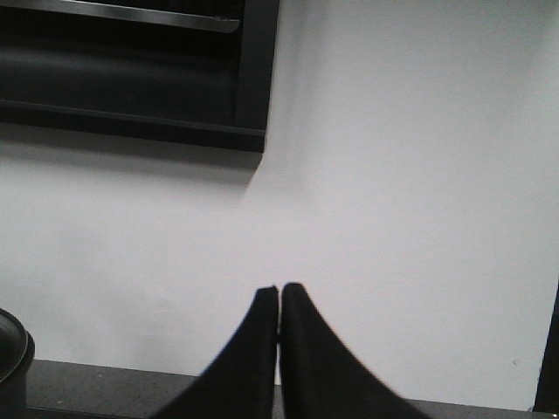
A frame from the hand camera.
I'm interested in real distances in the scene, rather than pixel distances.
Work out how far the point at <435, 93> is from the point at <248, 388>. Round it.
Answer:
51 cm
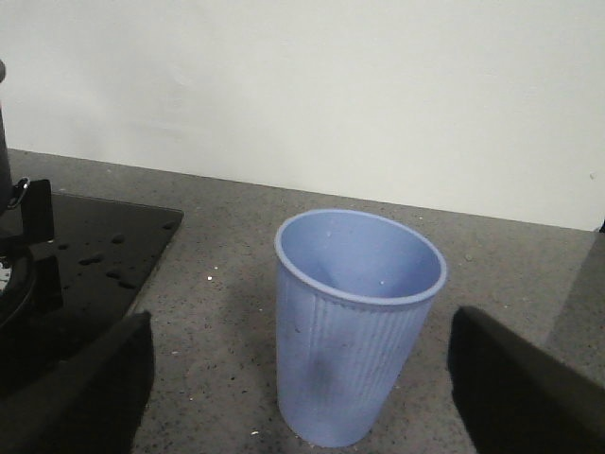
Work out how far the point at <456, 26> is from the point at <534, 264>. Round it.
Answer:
25 cm
